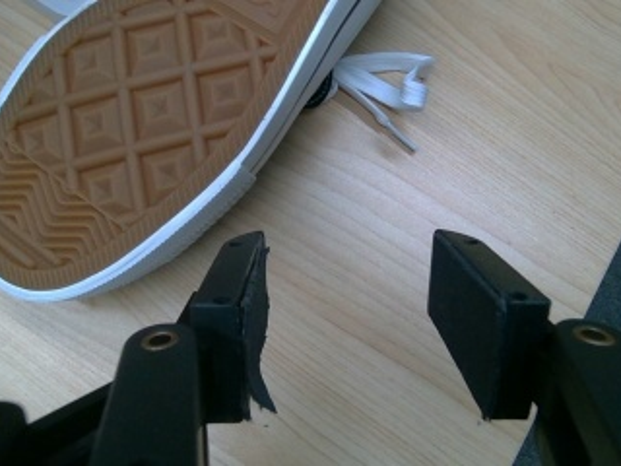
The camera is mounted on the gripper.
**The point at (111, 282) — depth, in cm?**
The camera is 15.0 cm from the point at (111, 282).

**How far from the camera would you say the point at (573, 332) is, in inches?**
I'd estimate 2.8 in.

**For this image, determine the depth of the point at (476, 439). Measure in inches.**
6.9 in or so.

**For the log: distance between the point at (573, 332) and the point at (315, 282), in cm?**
Just about 12.6 cm.

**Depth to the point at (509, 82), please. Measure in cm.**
22.2 cm, roughly.

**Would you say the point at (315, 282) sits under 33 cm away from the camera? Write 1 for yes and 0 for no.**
1

